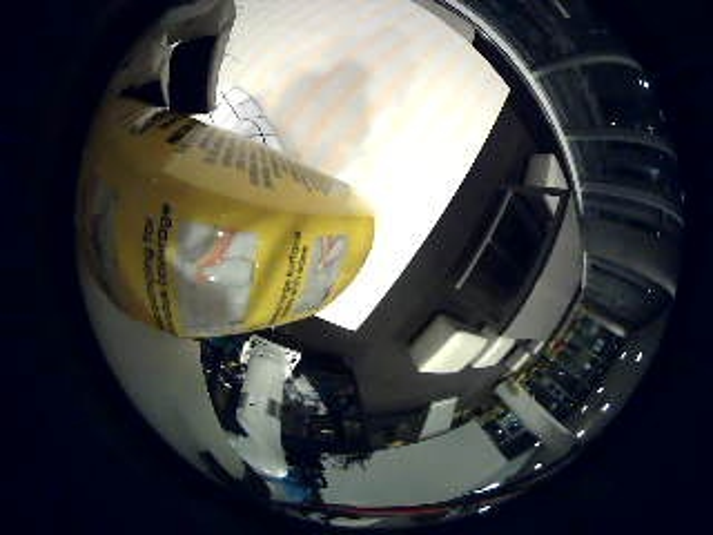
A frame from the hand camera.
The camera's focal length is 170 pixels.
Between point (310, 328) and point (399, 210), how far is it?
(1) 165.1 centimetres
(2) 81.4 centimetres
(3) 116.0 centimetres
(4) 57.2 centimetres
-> (3)
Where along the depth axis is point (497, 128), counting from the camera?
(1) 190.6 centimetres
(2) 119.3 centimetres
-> (2)
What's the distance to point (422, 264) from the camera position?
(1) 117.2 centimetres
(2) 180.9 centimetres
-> (1)
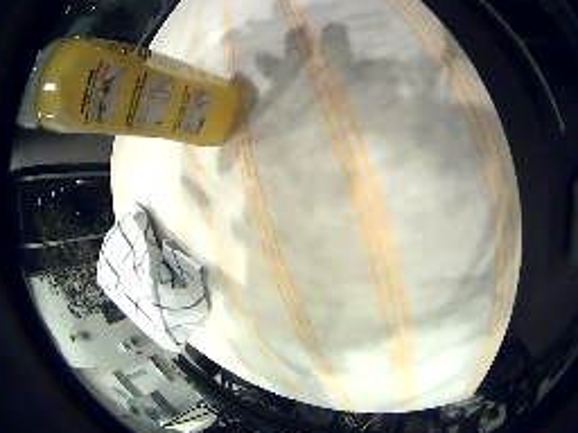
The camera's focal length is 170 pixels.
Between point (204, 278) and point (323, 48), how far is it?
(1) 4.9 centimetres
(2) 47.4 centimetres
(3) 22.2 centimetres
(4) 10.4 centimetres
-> (3)
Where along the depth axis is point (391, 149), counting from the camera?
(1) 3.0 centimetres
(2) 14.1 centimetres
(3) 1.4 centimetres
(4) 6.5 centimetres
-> (4)
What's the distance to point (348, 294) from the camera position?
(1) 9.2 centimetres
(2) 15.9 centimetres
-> (1)
